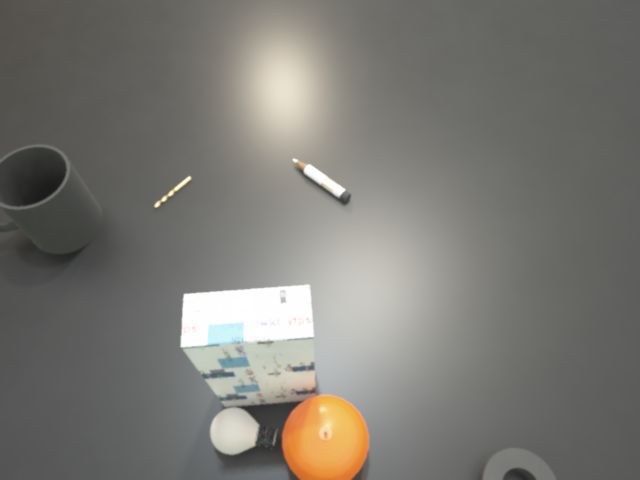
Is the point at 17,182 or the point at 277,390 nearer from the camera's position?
the point at 277,390

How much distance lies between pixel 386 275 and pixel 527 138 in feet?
0.87

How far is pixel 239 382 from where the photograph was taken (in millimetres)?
420

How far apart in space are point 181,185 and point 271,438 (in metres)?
0.31

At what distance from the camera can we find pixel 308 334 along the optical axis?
13.35 inches

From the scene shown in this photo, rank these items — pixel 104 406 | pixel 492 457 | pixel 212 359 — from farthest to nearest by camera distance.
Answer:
pixel 104 406 > pixel 492 457 > pixel 212 359

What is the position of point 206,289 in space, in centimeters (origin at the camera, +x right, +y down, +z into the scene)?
(-11.9, 5.2, 55.0)

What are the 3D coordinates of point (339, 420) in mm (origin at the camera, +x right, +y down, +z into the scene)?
(16, 145, 421)

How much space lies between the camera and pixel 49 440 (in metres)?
0.48

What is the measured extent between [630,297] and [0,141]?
0.75 m

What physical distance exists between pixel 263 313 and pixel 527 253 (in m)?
0.35

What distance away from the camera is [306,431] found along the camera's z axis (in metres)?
0.42

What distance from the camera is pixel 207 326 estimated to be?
13.47 inches

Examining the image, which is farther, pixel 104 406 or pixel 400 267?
pixel 400 267

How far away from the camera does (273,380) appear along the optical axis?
16.64 inches

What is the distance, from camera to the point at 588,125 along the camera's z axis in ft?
2.17

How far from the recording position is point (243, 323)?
1.125ft
